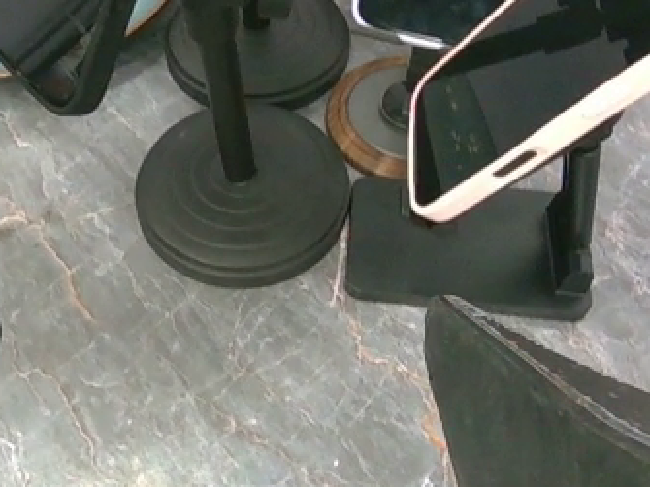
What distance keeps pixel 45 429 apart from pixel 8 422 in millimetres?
18

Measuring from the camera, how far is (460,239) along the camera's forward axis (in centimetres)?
38.7

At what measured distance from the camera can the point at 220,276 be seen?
366mm

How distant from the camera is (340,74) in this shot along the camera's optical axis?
45.0cm

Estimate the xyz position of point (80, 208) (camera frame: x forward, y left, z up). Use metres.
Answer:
(0.393, 0.131, 0.019)

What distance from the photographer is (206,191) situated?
14.91 inches

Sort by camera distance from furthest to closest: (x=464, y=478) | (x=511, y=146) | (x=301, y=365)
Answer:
(x=301, y=365), (x=511, y=146), (x=464, y=478)

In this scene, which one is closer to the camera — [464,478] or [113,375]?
[464,478]

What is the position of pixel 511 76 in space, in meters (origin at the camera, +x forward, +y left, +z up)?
(0.291, -0.069, 0.062)

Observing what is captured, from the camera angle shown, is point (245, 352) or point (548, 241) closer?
point (245, 352)

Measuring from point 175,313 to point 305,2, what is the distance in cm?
21.6

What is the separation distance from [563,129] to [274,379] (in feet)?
0.552

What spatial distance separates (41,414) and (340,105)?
0.754 feet

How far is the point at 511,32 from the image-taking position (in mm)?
300

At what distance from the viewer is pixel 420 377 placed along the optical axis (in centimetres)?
35.6

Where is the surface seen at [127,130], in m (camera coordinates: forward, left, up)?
(0.424, 0.114, 0.065)

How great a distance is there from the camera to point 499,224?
0.394 meters

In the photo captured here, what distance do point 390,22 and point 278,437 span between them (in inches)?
7.88

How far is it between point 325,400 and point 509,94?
0.504 ft

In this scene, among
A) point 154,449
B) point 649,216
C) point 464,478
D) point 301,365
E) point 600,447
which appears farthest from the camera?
point 649,216

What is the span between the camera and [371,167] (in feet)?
1.348

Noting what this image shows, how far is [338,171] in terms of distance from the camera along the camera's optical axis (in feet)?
1.306
